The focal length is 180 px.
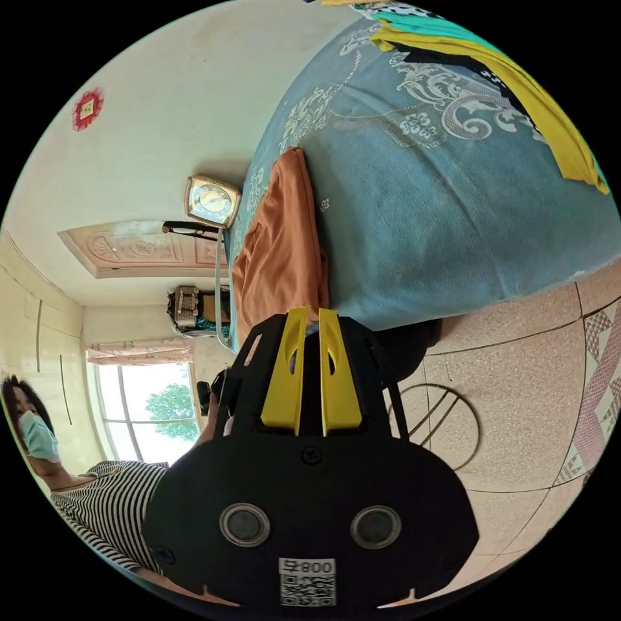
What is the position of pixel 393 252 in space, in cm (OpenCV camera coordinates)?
(8.9, -6.9, 18.2)

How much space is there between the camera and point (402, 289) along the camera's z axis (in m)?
0.189

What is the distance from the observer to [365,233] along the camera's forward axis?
0.218 meters

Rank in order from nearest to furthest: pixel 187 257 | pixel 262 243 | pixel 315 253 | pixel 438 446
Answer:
1. pixel 315 253
2. pixel 262 243
3. pixel 438 446
4. pixel 187 257

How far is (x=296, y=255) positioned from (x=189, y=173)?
133.3cm

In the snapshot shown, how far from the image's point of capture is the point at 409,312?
21.3 centimetres

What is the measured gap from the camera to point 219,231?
4.470ft

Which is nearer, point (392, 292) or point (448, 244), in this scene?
point (448, 244)

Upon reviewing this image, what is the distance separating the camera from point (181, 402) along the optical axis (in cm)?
289.3

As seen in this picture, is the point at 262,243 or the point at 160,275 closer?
the point at 262,243

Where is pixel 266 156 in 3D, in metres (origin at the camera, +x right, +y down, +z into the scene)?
(-0.226, -0.759, 0.656)

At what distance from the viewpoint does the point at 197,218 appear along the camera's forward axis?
122.8cm

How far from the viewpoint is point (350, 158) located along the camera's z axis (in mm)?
232

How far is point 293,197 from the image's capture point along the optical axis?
328mm

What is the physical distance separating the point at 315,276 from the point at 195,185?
1360 mm

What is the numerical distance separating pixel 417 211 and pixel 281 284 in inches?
10.40

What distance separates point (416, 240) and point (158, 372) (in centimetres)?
431.4

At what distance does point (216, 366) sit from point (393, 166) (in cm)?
397.0

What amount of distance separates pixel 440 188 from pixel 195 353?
399.6 cm

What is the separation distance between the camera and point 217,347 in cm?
338.4

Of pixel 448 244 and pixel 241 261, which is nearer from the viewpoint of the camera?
pixel 448 244

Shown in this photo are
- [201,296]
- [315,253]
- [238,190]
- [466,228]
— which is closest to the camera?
[466,228]

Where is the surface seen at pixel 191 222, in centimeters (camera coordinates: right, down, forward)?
(-115.0, -88.1, 135.5)
